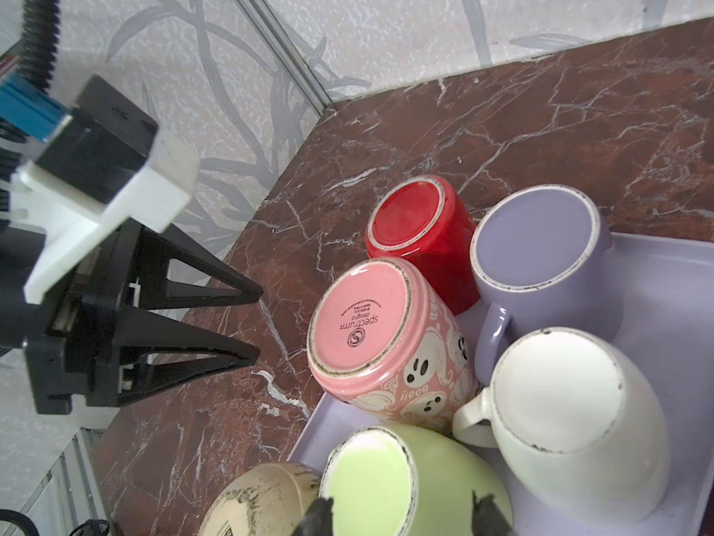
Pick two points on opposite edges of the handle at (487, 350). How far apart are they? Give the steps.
Real size ≈ 4.5 cm
Opposite edges: (478, 379), (501, 307)
Size in pixels = √((501 - 478)² + (379 - 307)²) = 76 px
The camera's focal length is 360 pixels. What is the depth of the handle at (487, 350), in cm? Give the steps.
Depth = focal length × real size / size in pixels = 360 × 4.5 / 76 = 21.3 cm
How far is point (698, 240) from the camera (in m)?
0.250
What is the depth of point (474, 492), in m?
0.196
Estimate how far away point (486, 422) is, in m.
0.203
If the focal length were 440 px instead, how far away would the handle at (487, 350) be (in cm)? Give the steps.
Depth = focal length × real size / size in pixels = 440 × 4.5 / 76 = 26.1 cm
